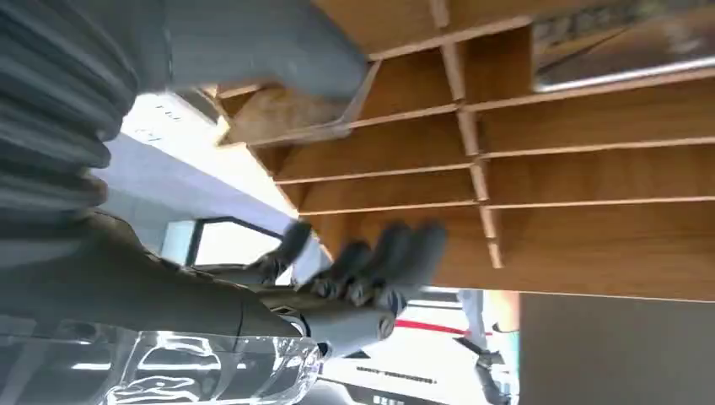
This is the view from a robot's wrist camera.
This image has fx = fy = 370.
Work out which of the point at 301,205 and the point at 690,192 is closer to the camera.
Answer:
point at 690,192
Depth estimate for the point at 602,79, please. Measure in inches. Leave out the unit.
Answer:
3.1
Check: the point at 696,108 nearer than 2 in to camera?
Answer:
No
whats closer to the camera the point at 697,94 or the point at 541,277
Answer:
point at 697,94
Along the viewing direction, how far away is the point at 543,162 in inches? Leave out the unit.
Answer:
6.3
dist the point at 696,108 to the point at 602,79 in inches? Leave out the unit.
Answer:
2.7
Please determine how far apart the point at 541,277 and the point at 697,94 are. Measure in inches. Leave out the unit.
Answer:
4.1
